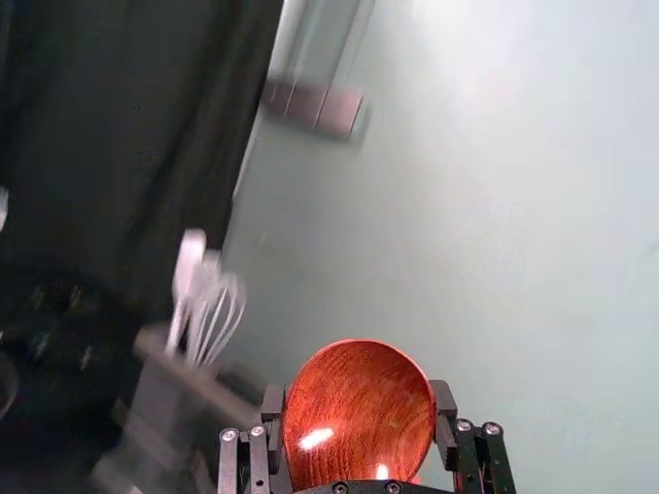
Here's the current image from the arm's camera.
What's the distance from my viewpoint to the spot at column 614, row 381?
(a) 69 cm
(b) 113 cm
a

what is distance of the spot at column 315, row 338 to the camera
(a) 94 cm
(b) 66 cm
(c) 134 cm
a

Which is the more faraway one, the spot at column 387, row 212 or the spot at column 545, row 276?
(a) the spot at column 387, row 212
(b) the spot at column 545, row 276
a

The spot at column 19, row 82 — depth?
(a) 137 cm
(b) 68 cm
b

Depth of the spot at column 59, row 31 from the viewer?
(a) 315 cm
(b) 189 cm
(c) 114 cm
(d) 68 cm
d

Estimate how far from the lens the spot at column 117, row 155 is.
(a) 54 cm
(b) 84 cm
b

